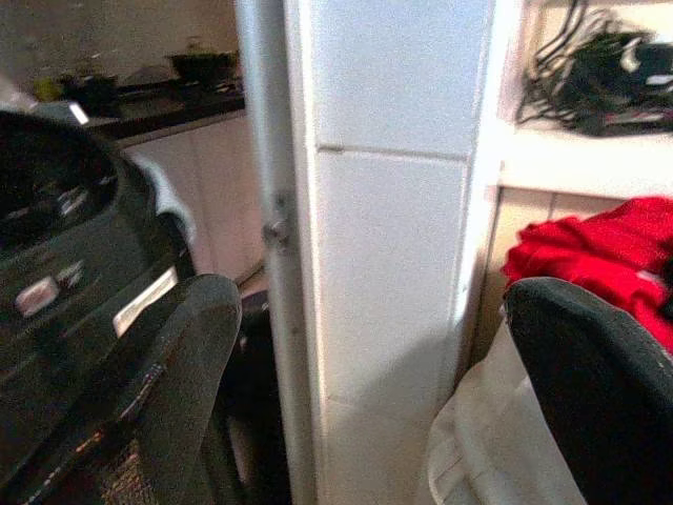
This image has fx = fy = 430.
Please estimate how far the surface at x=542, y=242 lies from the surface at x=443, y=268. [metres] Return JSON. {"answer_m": 0.082}
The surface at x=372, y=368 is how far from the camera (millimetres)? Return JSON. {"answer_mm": 449}
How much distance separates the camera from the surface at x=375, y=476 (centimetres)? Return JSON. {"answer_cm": 54.1}
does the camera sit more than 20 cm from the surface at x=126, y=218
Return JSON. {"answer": true}
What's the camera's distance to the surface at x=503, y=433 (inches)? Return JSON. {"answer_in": 11.9}
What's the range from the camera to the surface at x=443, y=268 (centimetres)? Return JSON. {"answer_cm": 36.1}
